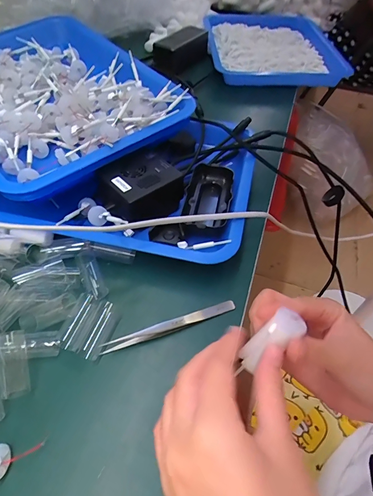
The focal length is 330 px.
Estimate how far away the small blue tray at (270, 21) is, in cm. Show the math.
Edge pixels: (212, 59), (349, 63)
True size parallel to the image plane ≈ 28.2 cm
Size in pixels = √((349 − 212)² + (63 − 59)²) = 137 px
Depth = focal length × true size / size in pixels = 330 × 28.2 / 137 = 67.9 cm
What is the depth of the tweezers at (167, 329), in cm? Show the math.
Edge pixels: (100, 352), (233, 303)
True size parallel to the image plane ≈ 13.1 cm
Size in pixels = √((233 − 100)² + (352 − 303)²) = 142 px
Depth = focal length × true size / size in pixels = 330 × 13.1 / 142 = 30.4 cm
